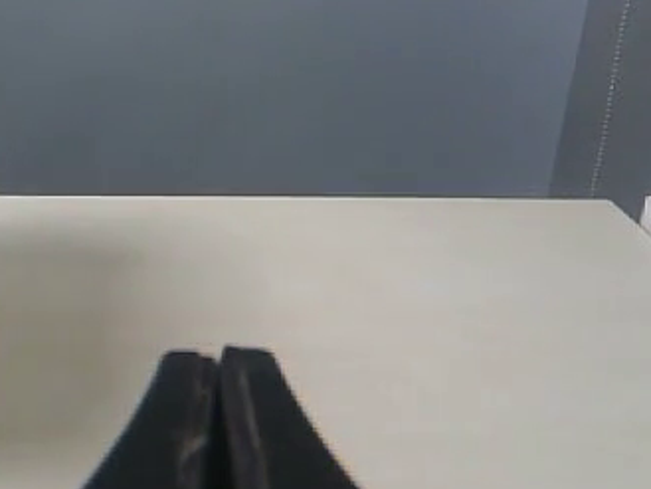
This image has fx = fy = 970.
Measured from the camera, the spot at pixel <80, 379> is 50.4 centimetres away.
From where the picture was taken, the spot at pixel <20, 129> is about 97.4 centimetres away.
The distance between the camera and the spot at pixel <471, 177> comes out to 110.1 centimetres.
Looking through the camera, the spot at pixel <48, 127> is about 97.8 centimetres away.
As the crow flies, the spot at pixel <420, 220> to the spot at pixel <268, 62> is 34.8 centimetres.
